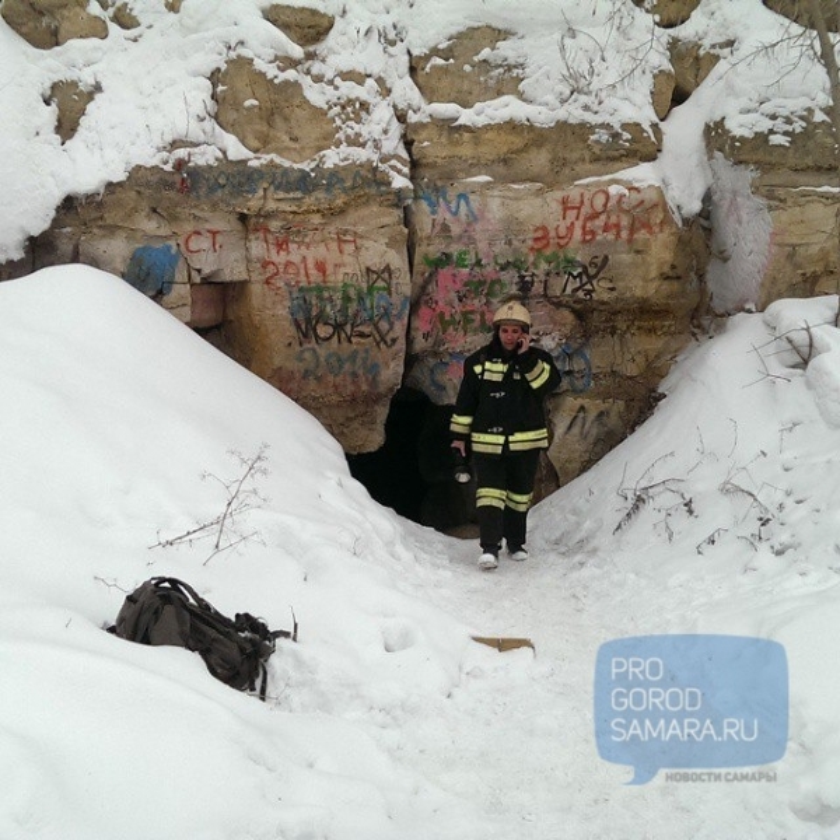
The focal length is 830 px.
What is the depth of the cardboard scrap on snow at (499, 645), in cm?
377.0
